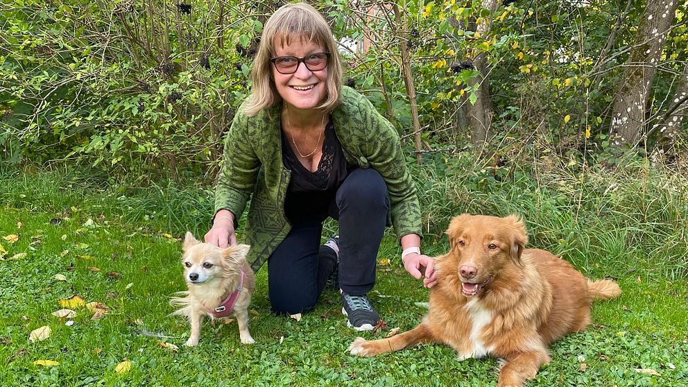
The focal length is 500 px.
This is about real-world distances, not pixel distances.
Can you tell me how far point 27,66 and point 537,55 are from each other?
5.93 meters

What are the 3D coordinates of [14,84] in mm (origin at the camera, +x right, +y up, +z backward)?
(-3354, 1111, -5133)

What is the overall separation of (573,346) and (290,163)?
1934mm

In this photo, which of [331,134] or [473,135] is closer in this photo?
[331,134]

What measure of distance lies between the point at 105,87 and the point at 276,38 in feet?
9.07

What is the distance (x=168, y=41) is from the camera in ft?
16.3

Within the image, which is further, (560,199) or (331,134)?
(560,199)

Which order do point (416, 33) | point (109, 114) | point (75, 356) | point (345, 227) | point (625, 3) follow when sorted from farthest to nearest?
point (625, 3)
point (109, 114)
point (416, 33)
point (345, 227)
point (75, 356)

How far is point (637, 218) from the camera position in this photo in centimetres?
450

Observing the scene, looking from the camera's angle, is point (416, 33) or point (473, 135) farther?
point (473, 135)

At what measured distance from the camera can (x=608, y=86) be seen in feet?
21.1

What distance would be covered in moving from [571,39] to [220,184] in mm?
5368

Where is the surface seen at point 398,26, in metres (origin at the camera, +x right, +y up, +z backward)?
(0.48, 1.49, -4.48)

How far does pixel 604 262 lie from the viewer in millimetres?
4207

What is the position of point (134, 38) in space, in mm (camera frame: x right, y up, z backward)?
(-2049, 1519, -4945)

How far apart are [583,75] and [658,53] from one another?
1.56 metres

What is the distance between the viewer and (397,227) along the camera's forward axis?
3.10 metres

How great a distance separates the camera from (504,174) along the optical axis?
5043mm

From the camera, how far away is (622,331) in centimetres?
308

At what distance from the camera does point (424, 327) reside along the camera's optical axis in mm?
2850

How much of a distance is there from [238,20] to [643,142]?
4.92 metres

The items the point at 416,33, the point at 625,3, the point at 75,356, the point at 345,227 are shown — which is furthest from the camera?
the point at 625,3

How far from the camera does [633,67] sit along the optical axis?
6043 mm
